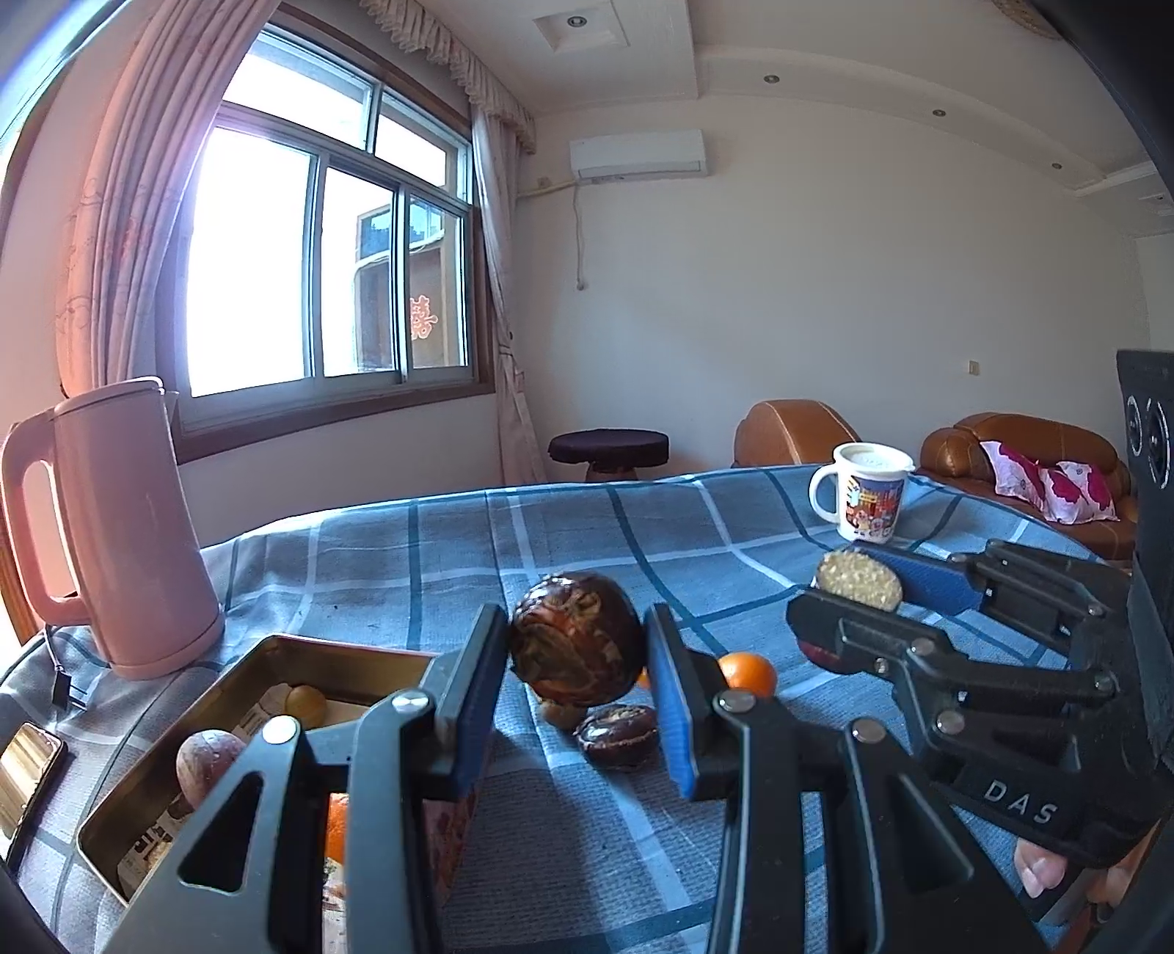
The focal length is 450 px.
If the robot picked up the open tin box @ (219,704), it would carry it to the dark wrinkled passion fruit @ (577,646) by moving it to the right in the frame.
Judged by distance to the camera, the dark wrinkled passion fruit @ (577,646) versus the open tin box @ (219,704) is closer.
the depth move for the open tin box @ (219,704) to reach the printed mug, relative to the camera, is farther
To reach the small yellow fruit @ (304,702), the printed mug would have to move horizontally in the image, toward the left.
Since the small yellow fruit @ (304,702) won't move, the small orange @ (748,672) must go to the left in the image to meet it.
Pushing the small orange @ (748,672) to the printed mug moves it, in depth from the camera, farther
